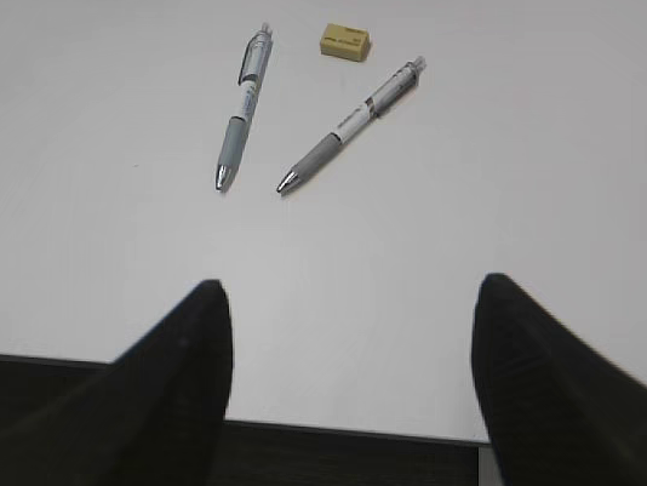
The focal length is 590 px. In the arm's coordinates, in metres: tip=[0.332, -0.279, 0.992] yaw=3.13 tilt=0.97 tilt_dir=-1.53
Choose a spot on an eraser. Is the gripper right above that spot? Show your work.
Eraser: pixel (342, 43)
Spot straight below the gripper: (383, 461)
Offset right in the picture ≈ -0.018 m
Offset up in the picture ≈ 0.279 m
Picture right, in the arm's axes = (cos(yaw), sin(yaw)) = (cos(3.13), sin(3.13)) = (-1.000, 0.012)
Picture up, in the arm's axes = (-sin(yaw), cos(yaw)) = (-0.012, -1.000)
Move = offset right * picture right + offset up * picture up = -0.018 * (-1.000, 0.012) + 0.279 * (-0.012, -1.000) = (0.015, -0.279) m
Goal = tip + move = (0.332, -0.279) + (0.015, -0.279) = (0.347, -0.558) m
Length of the move = sqrt(0.015^2 + (-0.279)^2) = 0.279 m
Lined up (within 0.02 m)? 0.279 >= 0.02, so no
